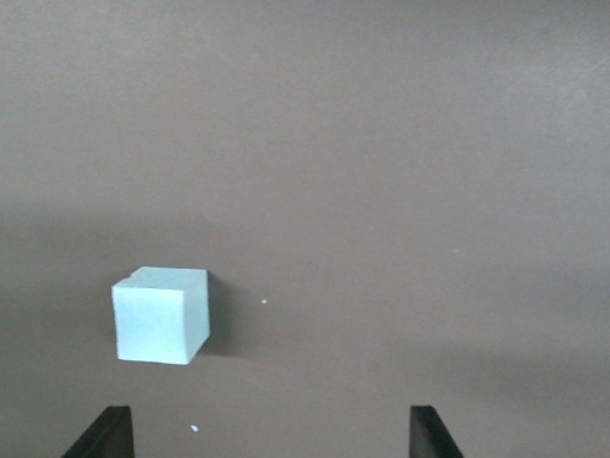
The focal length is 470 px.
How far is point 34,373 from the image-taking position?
1.469 feet

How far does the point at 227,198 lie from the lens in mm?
397

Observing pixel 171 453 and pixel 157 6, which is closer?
pixel 157 6

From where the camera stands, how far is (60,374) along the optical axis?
17.55 inches

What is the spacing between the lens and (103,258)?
1.370 feet

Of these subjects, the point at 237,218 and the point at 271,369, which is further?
the point at 271,369

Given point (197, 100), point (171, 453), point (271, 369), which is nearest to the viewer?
point (197, 100)

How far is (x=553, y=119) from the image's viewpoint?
0.36 metres

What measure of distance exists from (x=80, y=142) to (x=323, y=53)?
21.5 centimetres

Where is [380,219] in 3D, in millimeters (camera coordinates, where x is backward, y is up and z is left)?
(-391, 8, -62)

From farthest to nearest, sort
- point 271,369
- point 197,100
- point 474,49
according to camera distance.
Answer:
point 271,369
point 197,100
point 474,49

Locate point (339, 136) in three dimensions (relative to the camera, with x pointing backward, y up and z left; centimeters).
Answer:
(-38.0, 7.3, -2.7)

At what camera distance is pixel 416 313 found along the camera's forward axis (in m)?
0.40

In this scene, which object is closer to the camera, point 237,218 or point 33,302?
point 237,218

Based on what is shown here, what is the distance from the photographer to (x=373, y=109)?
14.72 inches

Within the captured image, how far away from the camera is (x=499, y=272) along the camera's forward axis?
0.39 meters

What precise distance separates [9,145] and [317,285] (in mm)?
292

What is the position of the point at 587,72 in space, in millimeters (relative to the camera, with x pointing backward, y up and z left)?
(-357, 115, -207)

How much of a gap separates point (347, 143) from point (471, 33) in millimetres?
119

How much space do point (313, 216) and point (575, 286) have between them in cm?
22.2

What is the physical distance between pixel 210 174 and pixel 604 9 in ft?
1.03

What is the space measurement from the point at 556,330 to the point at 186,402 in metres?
0.34

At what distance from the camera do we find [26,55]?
387mm
